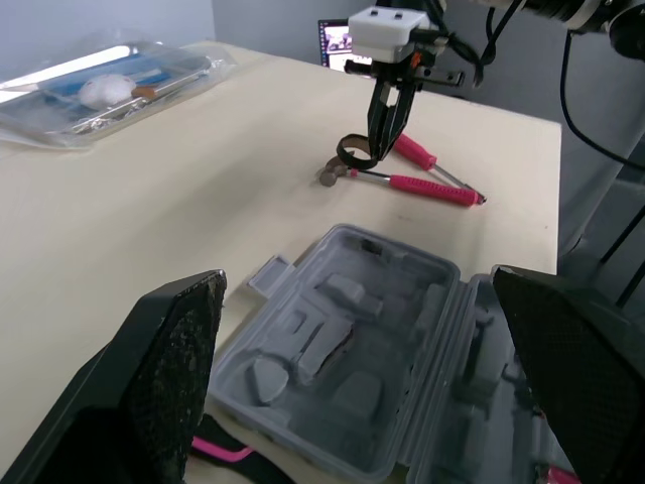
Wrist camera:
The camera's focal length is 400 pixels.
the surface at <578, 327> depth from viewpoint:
6.9 centimeters
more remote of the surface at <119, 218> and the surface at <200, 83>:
The surface at <200, 83>
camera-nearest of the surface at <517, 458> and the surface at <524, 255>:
The surface at <517, 458>
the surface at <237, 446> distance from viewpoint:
21.5 centimeters
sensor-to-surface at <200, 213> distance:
39.4 centimeters
